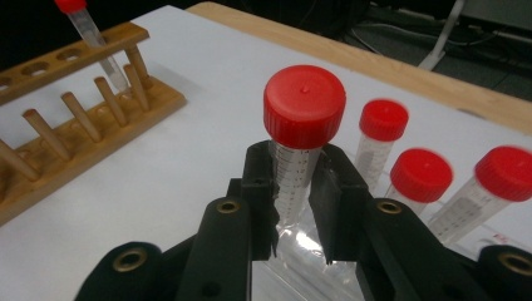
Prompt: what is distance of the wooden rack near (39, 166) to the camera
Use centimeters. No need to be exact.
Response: Estimated at 26 centimeters.

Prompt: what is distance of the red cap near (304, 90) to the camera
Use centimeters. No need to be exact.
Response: Estimated at 6 centimeters.

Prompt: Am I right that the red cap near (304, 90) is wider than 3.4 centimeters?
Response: No

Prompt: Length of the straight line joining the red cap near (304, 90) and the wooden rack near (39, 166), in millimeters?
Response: Around 300 millimeters.

